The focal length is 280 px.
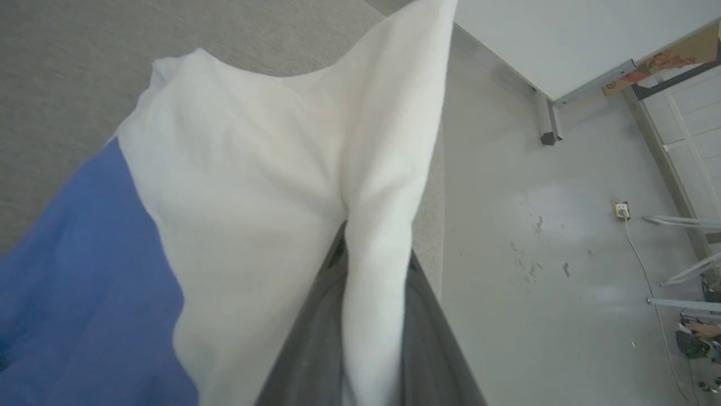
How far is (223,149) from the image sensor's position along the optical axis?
140mm

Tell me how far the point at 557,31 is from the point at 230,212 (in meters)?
1.22

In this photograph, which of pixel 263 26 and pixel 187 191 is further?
pixel 263 26

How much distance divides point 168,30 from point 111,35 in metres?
0.03

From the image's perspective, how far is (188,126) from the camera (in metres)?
0.14

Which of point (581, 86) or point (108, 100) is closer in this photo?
point (108, 100)

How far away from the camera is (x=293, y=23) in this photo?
0.751 feet

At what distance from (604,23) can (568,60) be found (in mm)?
160

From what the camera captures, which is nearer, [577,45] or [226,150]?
[226,150]

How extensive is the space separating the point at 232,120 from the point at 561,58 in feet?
4.22

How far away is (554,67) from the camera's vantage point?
3.470 ft

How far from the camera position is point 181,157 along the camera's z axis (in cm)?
13.8

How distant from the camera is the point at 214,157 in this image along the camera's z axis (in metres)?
0.14

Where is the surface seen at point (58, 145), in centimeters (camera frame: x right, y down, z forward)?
(-14.7, -2.7, 12.8)

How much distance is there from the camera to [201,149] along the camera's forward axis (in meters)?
0.14

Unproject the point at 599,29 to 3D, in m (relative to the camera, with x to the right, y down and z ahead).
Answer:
(0.792, -0.575, 0.891)

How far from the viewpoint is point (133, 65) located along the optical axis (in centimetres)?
15.5

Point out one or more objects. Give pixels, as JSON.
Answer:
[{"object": "floor", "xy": [535, 237]}]
